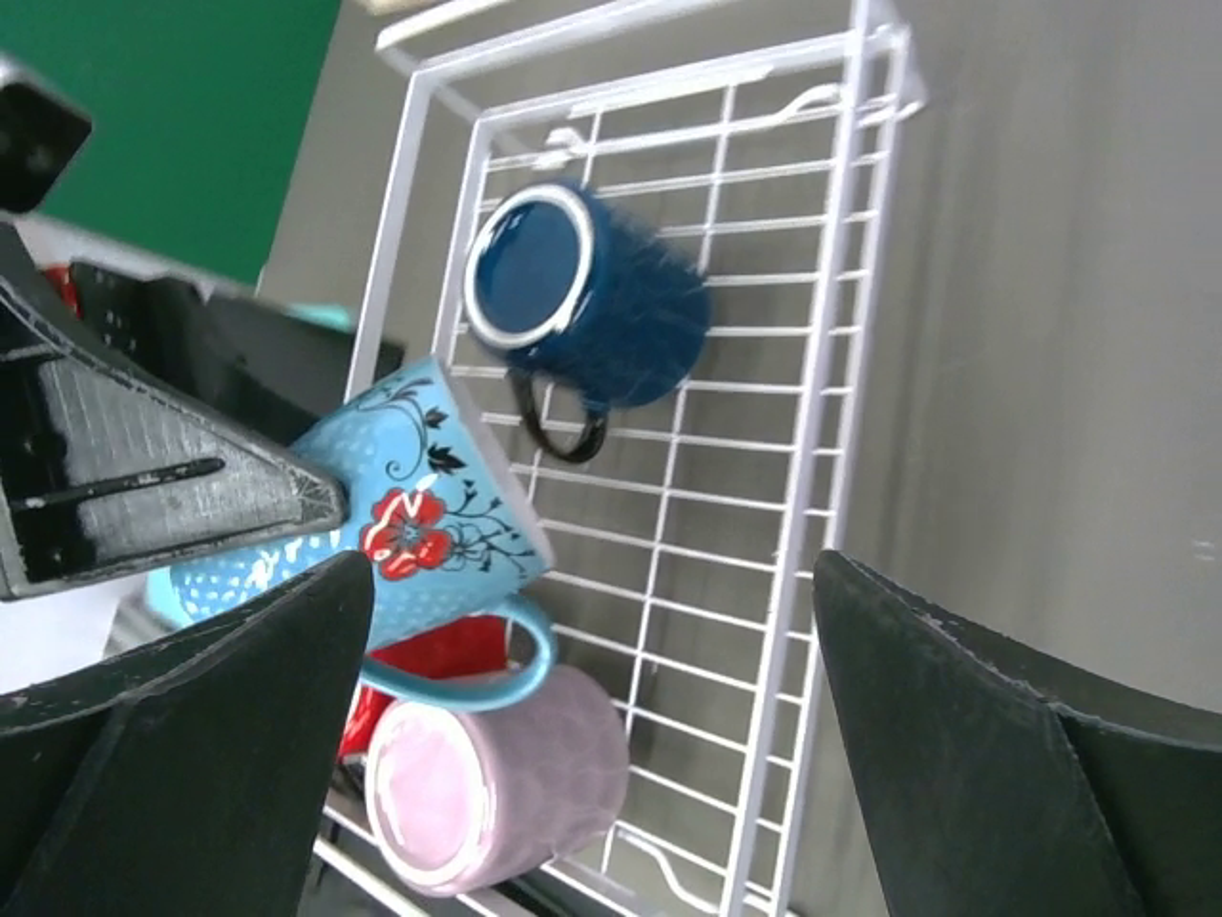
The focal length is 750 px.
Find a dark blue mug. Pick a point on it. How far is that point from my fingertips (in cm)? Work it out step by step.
Where the fingertips would meet: at (592, 566), depth: about 14.9 cm
Dark blue mug: at (579, 297), depth: about 29.9 cm
Ahead = object depth - fingertip depth = 29.9 - 14.9 = 15.0 cm
Right of the fingertips: about -0.9 cm
Down from the fingertips: about -8.7 cm
Distance = sqrt(ahead^2 + right^2 + down^2) = sqrt(15.0^2 + (-0.9)^2 + (-8.7)^2) = 17.4 cm
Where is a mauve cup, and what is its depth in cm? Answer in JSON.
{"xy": [478, 797], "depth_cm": 28.9}
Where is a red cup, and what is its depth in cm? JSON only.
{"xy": [464, 648], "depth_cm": 37.6}
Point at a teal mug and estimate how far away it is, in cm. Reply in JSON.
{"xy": [447, 530], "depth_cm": 21.4}
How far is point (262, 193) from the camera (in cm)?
68.5
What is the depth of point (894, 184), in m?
0.366
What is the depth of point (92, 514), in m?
0.202
